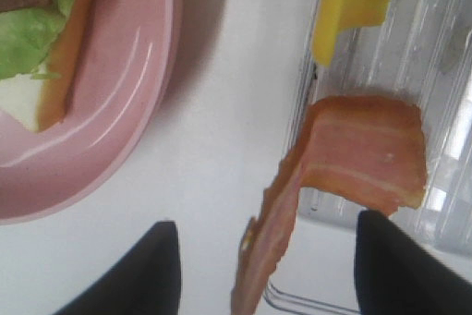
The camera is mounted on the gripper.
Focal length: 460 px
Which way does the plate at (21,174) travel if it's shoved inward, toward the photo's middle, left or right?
right
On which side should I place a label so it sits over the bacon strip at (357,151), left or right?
right
